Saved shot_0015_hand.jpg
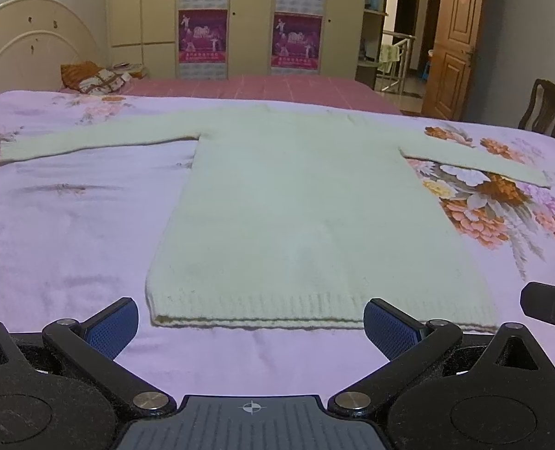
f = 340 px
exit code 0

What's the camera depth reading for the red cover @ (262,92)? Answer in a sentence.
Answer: I'd say 1787 millimetres.
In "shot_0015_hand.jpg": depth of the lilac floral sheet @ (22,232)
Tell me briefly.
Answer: Estimated at 337 millimetres.
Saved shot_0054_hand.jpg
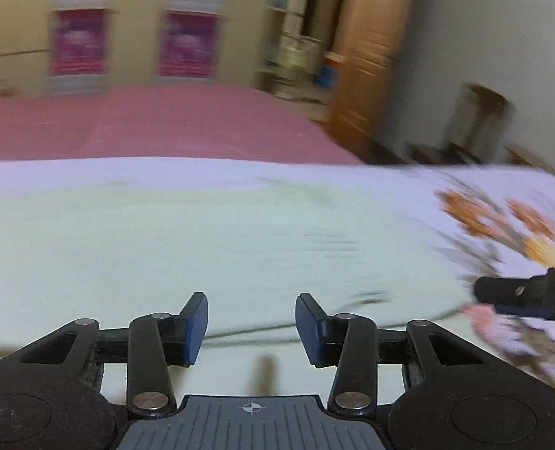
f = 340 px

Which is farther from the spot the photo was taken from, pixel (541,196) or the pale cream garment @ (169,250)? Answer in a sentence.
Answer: Pixel (541,196) is the more distant one.
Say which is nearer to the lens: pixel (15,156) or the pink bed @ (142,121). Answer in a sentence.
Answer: The nearer one is pixel (15,156).
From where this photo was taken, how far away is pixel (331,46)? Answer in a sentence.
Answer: The depth is 4619 millimetres.
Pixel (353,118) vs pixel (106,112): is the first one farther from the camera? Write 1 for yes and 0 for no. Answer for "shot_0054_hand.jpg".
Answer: 1
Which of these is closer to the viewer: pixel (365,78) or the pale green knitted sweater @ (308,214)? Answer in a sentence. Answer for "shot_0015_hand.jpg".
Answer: It looks like the pale green knitted sweater @ (308,214) is nearer.
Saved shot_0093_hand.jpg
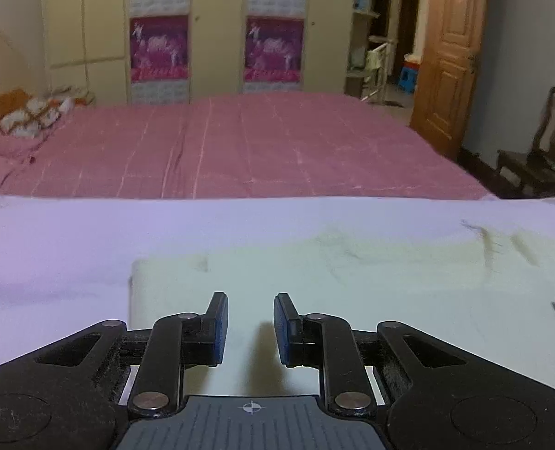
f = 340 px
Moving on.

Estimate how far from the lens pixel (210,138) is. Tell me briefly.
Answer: Roughly 1155 millimetres.
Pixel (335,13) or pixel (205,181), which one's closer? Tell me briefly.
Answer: pixel (205,181)
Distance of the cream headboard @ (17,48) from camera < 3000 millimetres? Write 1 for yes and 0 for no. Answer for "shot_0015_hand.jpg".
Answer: 1
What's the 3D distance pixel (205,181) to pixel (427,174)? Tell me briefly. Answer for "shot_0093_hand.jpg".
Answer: Close to 707 millimetres.
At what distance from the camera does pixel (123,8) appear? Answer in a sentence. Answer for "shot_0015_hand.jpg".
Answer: That's 2142 millimetres.
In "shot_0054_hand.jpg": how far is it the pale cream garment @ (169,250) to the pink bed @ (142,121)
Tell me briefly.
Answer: Around 1126 millimetres, point to point.
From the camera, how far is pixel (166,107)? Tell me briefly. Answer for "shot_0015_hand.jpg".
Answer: 690 millimetres or so.
